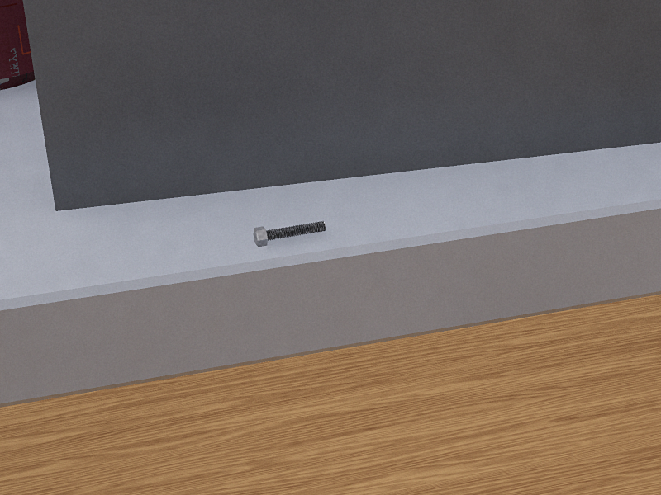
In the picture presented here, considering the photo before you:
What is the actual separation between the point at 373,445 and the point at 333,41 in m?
1.162

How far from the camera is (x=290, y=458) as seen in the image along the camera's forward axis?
1.464m

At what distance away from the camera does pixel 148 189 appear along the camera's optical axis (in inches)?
14.37

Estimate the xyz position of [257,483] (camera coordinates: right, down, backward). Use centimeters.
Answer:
(-8.7, 27.9, -141.6)

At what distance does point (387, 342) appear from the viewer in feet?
5.745

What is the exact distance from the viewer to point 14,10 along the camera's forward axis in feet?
1.697

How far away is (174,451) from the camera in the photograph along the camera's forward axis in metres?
1.497

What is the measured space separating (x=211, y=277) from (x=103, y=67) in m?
0.081

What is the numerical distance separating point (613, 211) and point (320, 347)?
90 mm

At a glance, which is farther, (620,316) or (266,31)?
(620,316)

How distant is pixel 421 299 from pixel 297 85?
0.080 meters

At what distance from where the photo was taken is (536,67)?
0.372 metres

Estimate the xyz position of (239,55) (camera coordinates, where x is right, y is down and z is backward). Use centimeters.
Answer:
(-2.7, -5.7, -35.6)

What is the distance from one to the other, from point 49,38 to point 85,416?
1.311 m

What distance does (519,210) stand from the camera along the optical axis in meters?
0.336

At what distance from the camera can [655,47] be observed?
377 mm

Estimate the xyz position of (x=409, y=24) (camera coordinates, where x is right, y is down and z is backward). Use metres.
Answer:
(0.024, -0.067, -0.361)

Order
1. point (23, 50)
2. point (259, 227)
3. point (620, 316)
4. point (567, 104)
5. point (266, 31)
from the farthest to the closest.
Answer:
point (620, 316), point (23, 50), point (567, 104), point (266, 31), point (259, 227)

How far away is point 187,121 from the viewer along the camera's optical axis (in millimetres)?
360

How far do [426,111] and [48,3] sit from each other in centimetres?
11.8

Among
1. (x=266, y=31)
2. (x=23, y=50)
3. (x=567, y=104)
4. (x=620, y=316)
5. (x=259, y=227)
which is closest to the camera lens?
(x=259, y=227)

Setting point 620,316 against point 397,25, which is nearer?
point 397,25
